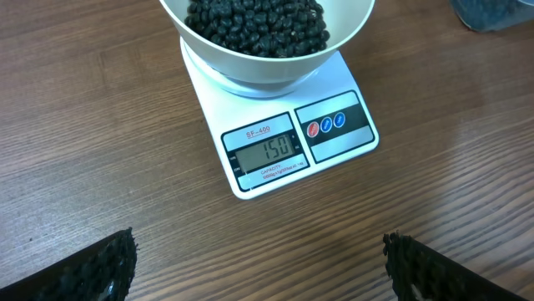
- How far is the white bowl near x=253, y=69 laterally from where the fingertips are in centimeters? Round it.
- Left: 1 cm.
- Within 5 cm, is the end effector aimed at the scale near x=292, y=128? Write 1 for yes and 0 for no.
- 1
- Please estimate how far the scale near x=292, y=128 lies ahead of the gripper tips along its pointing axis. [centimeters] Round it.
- Around 17 cm.
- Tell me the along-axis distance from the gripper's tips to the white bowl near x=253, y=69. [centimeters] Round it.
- Around 12 cm.
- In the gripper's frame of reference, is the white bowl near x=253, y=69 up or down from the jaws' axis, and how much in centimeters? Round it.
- Up: 4 cm.
